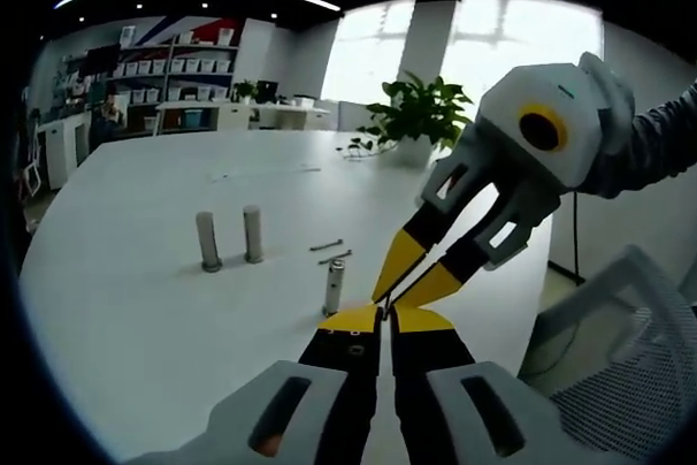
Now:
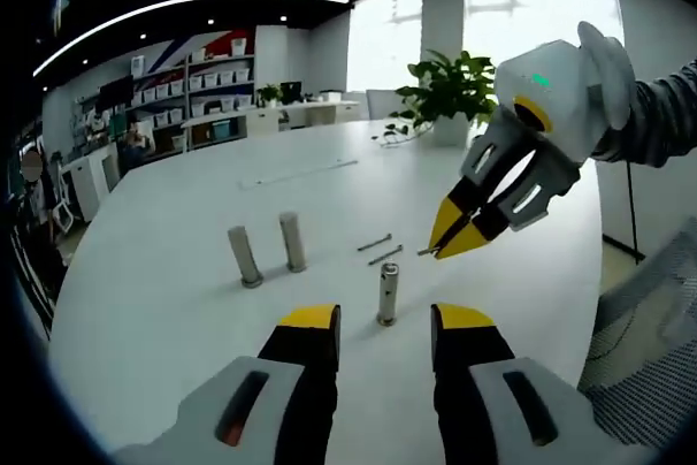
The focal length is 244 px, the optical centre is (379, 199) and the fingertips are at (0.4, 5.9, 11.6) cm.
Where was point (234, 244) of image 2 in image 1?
[200, 228]
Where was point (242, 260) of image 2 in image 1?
[205, 245]
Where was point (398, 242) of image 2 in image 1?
[348, 247]
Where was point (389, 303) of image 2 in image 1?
[334, 297]
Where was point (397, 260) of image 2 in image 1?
[344, 260]
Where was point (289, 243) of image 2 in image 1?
[249, 235]
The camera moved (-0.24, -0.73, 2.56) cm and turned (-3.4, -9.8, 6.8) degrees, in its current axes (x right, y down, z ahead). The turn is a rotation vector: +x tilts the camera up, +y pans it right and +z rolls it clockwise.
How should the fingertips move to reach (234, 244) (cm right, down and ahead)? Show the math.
In image 1: (200, 228)
Lens distortion: too large to triangulate
Estimated depth ≈ 19.7 cm
Right of the camera ≈ -13.7 cm
Down from the camera ≈ 4.3 cm
Offset = (right, down, depth) - fingertips = (-13.7, 4.3, 19.7) - (0.4, 5.9, 11.6) = (-14.1, -1.6, 8.1) cm
Between the fingers? no
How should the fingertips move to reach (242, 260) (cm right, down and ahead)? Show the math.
In image 1: (205, 245)
Lens distortion: too large to triangulate
Estimated depth ≈ 20.5 cm
Right of the camera ≈ -13.4 cm
Down from the camera ≈ 6.0 cm
Offset = (right, down, depth) - fingertips = (-13.4, 6.0, 20.5) - (0.4, 5.9, 11.6) = (-13.8, 0.1, 8.9) cm
Between the fingers? no
